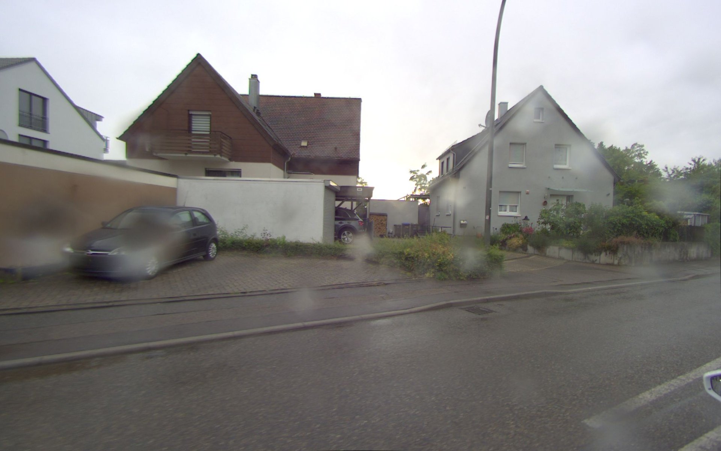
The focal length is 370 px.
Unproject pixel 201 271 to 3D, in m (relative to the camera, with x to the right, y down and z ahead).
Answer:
(-3.63, 0.94, 8.29)

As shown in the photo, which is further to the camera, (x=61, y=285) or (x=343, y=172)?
(x=343, y=172)

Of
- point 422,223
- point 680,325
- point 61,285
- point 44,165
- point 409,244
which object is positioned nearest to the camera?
point 680,325

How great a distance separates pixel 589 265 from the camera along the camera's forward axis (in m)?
13.6

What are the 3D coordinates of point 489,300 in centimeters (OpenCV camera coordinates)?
(256, 141, 748)

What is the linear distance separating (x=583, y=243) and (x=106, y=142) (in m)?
36.0

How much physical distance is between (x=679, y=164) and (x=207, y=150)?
48.1 m

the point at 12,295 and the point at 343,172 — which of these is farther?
the point at 343,172

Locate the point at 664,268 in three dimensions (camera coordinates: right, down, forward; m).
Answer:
(11.46, 1.46, 14.04)

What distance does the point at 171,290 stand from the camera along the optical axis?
6.62 m

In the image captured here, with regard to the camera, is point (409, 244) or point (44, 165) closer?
point (44, 165)

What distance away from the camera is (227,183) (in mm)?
12711

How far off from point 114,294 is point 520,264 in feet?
38.7

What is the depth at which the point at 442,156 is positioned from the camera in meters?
25.4

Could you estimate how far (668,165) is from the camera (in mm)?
39929

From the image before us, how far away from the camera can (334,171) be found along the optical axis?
75.8 ft

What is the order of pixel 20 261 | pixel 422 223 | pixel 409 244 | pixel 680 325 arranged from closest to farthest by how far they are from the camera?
pixel 680 325 < pixel 20 261 < pixel 409 244 < pixel 422 223

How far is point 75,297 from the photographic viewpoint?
6701mm

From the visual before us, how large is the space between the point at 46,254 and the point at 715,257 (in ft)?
93.1

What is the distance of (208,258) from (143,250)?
2629 millimetres

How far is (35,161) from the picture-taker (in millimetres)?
7742

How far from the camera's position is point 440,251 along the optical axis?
9.32m

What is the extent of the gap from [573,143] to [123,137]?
23784 millimetres
